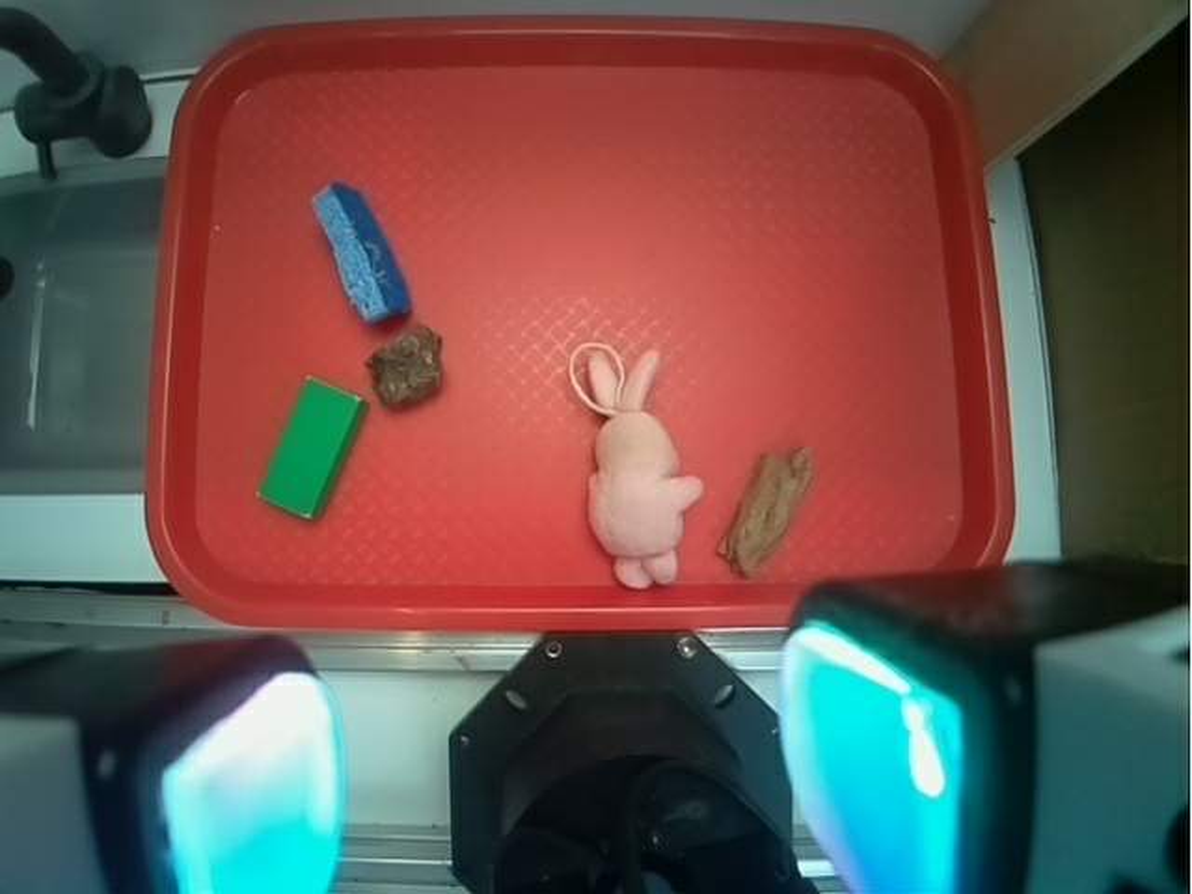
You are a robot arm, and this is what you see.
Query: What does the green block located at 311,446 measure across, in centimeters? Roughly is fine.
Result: 3 centimeters
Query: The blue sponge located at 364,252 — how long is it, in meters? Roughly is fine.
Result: 0.06 meters
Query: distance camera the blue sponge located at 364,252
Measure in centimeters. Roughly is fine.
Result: 27 centimeters
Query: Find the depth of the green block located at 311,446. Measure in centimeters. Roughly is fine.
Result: 28 centimeters
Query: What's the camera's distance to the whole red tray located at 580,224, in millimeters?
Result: 302 millimeters
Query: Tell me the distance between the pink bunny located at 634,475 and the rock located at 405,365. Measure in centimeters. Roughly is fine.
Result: 11 centimeters
